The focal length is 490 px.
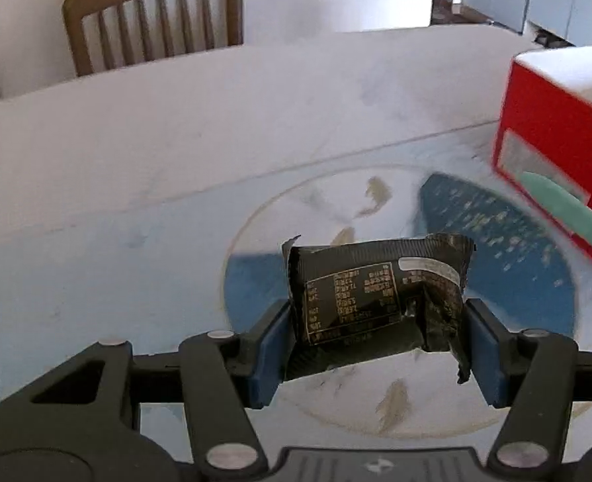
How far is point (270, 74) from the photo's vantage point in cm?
57.5

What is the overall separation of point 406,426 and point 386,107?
356mm

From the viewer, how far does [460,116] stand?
0.49 metres

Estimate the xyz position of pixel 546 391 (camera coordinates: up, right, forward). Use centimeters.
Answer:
(-2.7, 4.1, 7.4)

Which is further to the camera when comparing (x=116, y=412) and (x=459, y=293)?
(x=459, y=293)

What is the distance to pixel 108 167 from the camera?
0.45 meters

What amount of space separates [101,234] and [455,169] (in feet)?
1.01

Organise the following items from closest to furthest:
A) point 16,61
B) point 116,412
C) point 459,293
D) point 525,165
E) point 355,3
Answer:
1. point 116,412
2. point 459,293
3. point 525,165
4. point 16,61
5. point 355,3

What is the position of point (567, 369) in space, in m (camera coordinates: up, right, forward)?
(-0.025, 0.049, 0.079)

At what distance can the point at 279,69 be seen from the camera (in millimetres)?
587

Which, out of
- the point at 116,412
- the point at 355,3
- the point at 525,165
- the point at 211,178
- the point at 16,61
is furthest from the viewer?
the point at 355,3

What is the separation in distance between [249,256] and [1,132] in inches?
15.07

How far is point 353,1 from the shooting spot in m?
1.31

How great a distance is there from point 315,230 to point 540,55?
0.24 metres

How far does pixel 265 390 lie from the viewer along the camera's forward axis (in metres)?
0.10

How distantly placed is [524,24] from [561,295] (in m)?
2.73

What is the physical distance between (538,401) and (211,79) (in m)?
0.56

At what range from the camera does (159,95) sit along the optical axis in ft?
1.81

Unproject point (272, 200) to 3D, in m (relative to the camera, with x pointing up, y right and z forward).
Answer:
(0.032, -0.019, 0.401)

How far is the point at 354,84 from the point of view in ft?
1.80

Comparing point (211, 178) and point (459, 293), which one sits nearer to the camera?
point (459, 293)

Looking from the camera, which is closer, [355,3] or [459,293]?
[459,293]

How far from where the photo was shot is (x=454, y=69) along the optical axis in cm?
58.0
